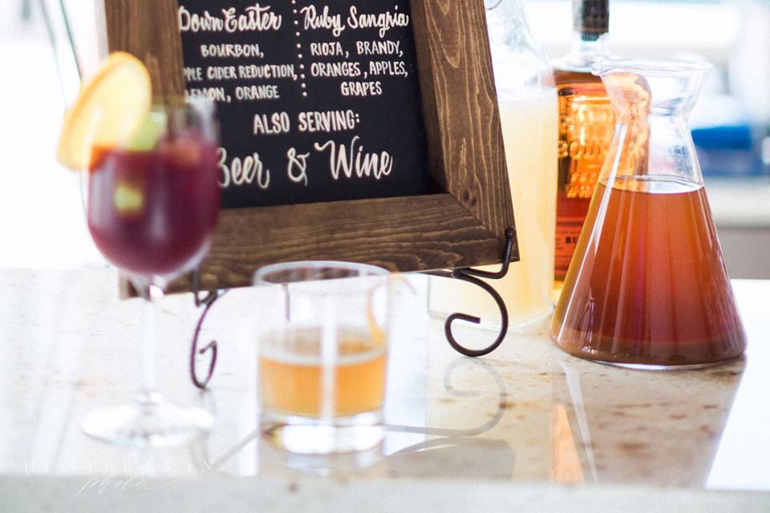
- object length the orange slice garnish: 69 mm.
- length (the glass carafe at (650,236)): 192 mm.
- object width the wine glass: 60 mm.
